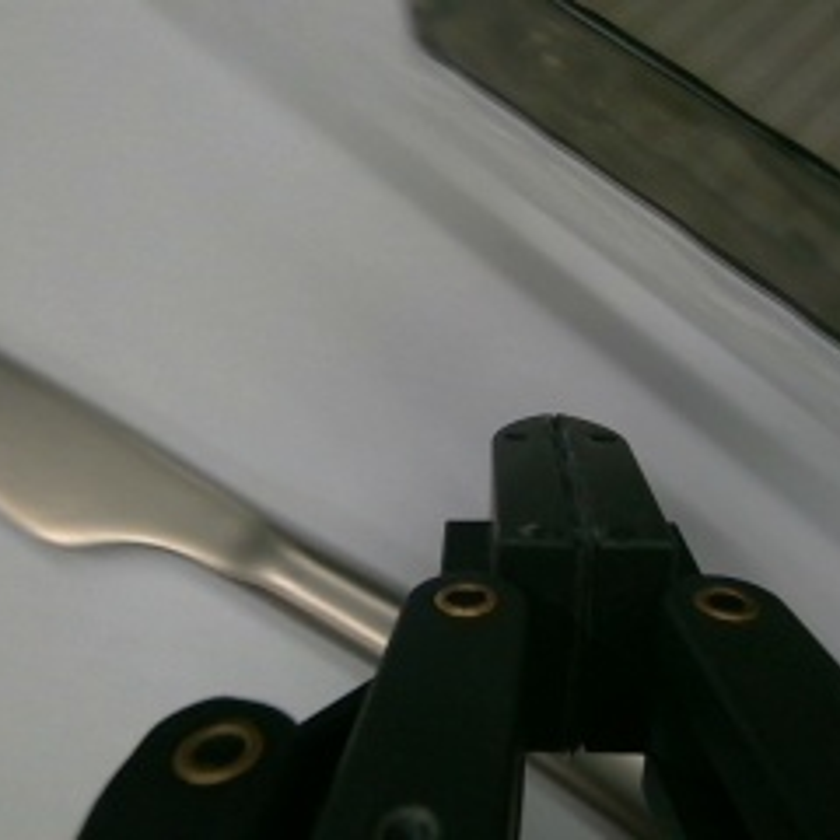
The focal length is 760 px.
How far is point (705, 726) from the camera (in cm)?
6.1
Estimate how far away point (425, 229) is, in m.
0.148
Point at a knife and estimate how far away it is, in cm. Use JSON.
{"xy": [82, 481], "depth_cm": 12.6}
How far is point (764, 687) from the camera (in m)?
0.059
